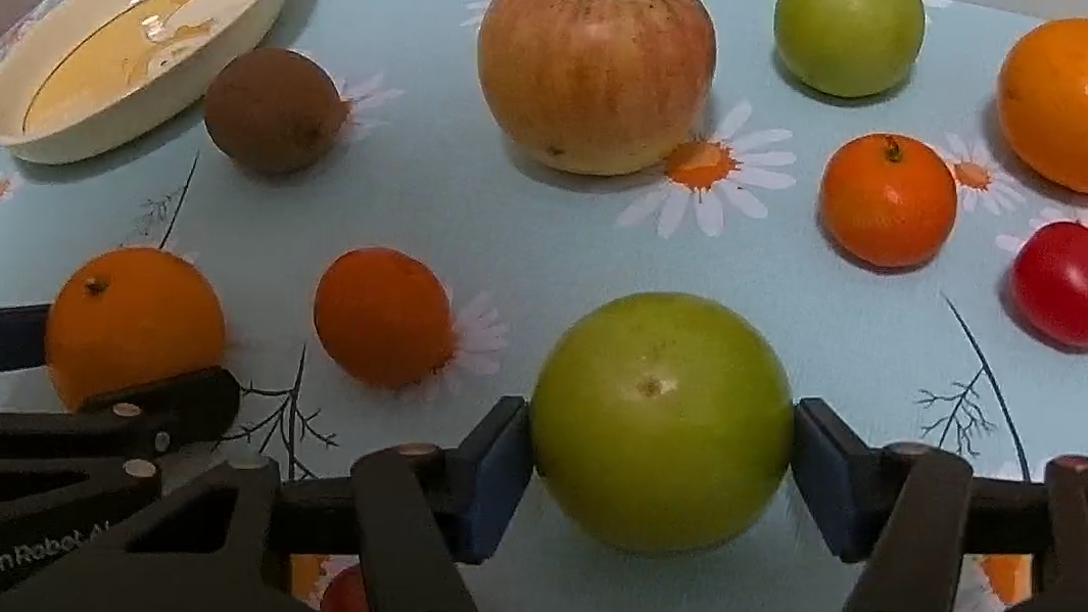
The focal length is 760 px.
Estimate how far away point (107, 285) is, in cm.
16.7
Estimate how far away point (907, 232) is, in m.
0.193
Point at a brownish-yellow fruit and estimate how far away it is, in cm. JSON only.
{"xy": [274, 109], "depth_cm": 23.7}
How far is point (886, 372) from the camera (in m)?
0.185
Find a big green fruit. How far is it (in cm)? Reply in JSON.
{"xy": [659, 405], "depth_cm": 11.6}
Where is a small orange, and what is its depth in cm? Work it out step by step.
Location: (887, 188)
Edges: (878, 267), (897, 135)
Apparent size = sqrt((897 - 878)**2 + (267 - 135)**2) = 133 px
Actual size ~ 3.6 cm
Depth = focal length * actual size / apparent size = 760 * 3.6 / 133 = 20.6 cm
